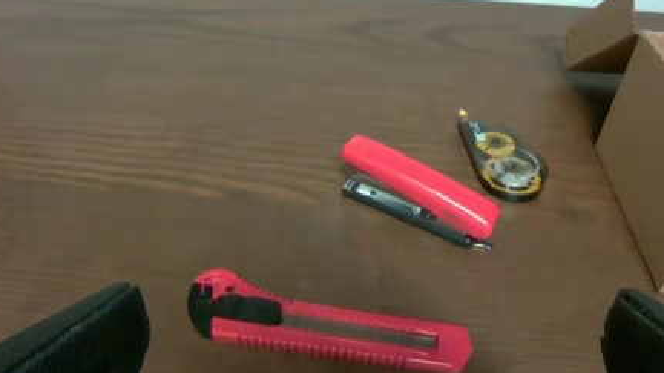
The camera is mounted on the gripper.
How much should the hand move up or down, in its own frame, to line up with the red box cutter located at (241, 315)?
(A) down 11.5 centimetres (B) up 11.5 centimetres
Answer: A
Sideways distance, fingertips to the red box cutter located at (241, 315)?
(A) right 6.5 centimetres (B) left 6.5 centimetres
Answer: B
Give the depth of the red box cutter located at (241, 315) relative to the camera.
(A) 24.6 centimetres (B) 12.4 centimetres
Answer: A
